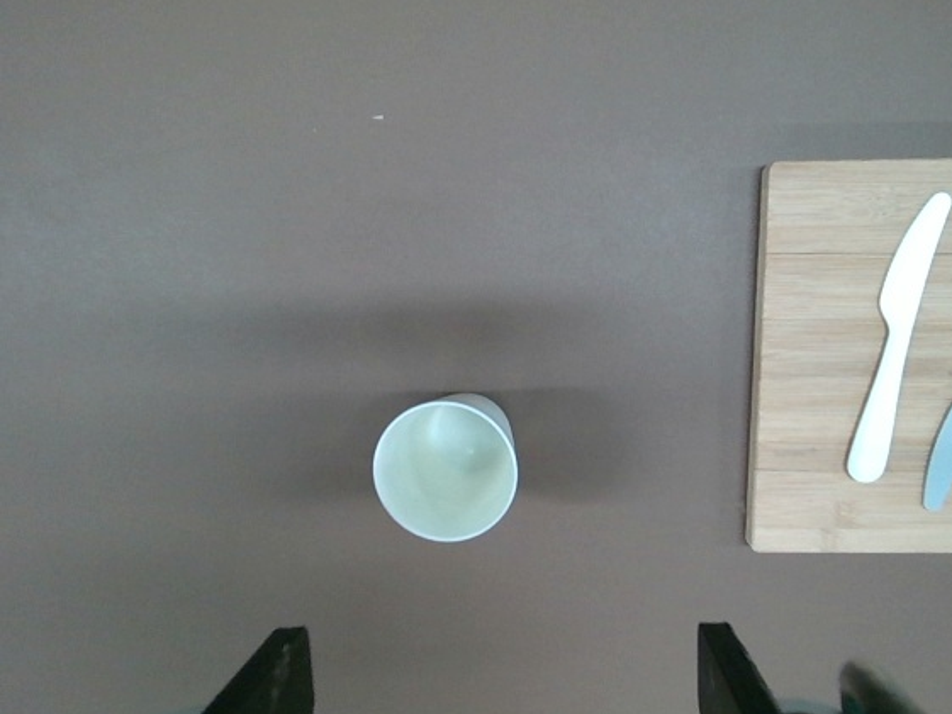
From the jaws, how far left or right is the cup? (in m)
0.052 to the left
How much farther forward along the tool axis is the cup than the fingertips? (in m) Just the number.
0.256
